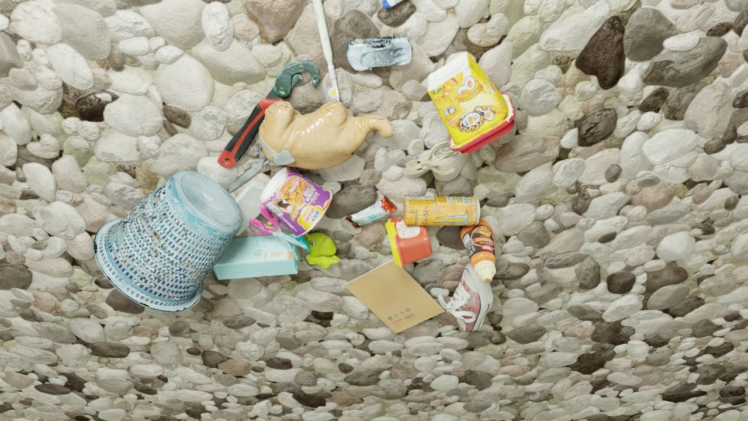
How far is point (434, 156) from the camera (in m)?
0.974
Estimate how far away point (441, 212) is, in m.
1.031
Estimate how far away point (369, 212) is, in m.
1.070
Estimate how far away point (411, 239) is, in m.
1.053
